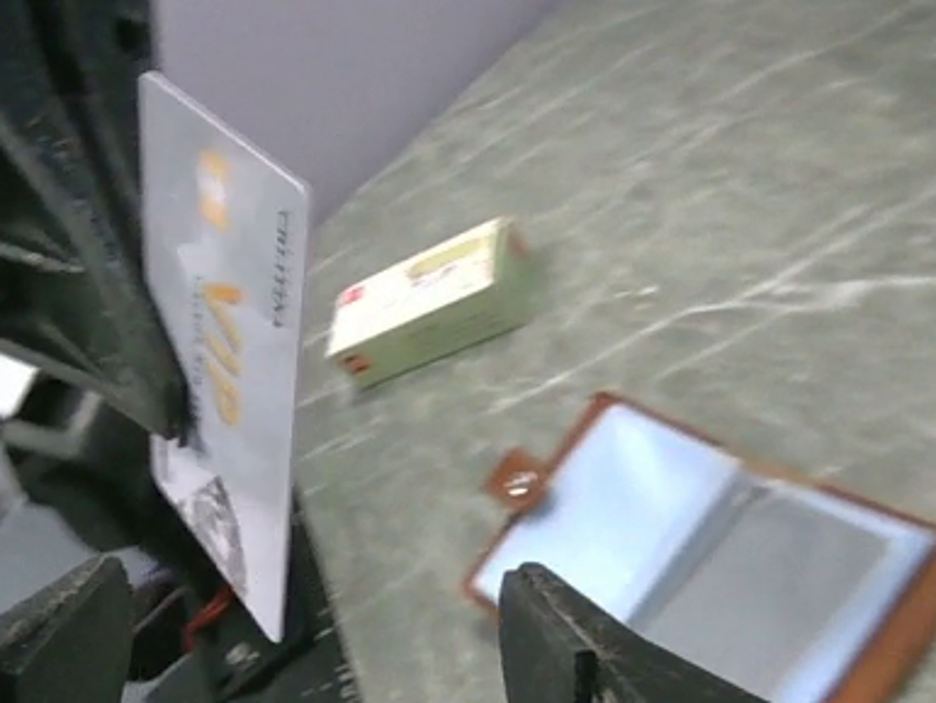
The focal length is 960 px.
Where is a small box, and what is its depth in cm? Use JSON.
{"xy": [455, 295], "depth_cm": 49.3}
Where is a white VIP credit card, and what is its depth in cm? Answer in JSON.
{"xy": [227, 217], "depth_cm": 14.1}
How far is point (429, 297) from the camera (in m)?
0.508
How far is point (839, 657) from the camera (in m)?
0.291
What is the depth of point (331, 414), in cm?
57.0
